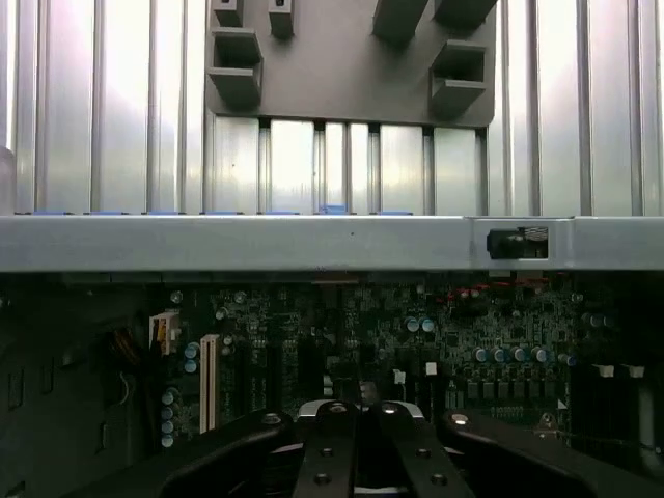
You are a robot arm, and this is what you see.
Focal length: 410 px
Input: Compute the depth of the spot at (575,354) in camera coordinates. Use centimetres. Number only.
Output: 27.6
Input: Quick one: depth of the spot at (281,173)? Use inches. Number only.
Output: 11.6
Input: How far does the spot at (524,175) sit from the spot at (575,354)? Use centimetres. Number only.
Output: 13.1
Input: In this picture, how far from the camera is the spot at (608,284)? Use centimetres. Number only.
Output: 28.1
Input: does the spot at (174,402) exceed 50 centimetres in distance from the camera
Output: nope
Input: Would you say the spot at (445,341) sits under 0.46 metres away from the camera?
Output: yep
